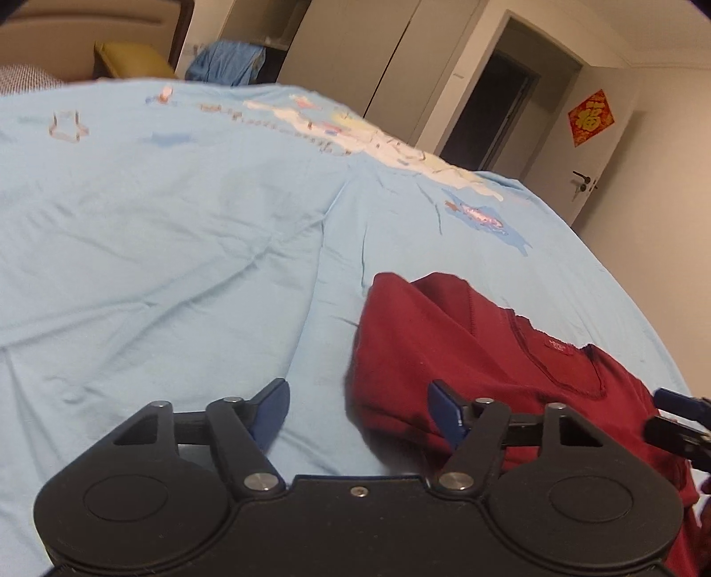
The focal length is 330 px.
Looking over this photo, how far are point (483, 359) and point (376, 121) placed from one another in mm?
2690

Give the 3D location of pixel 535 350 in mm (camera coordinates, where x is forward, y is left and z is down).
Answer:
(317, -187, 49)

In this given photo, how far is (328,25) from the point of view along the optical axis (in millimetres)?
1971

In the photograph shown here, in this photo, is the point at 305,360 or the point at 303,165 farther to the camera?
the point at 303,165

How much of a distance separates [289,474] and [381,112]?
279.5 cm

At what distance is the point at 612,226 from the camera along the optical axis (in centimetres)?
183.0

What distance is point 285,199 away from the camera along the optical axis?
1.160 ft

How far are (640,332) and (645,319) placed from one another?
3.69 inches

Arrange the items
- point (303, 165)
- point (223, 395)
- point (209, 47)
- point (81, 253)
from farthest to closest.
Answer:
1. point (209, 47)
2. point (303, 165)
3. point (81, 253)
4. point (223, 395)

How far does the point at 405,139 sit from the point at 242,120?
2162 millimetres

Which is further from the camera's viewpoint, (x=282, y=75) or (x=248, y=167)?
(x=282, y=75)

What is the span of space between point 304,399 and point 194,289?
0.311 ft

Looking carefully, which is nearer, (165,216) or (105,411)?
(105,411)

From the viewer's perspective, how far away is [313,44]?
6.830 feet

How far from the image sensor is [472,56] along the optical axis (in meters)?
2.014

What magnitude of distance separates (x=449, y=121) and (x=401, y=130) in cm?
41.0

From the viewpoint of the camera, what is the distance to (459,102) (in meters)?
2.278

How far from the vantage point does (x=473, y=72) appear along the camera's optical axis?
2.099m

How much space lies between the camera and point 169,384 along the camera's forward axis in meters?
0.130

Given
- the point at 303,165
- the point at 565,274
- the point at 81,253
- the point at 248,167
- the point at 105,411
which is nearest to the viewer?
the point at 105,411

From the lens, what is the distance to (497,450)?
0.232 ft

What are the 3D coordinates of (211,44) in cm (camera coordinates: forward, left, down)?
(173.4, 112.5, -197.2)

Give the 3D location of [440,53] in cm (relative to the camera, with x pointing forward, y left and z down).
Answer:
(203.4, -64.2, -201.5)
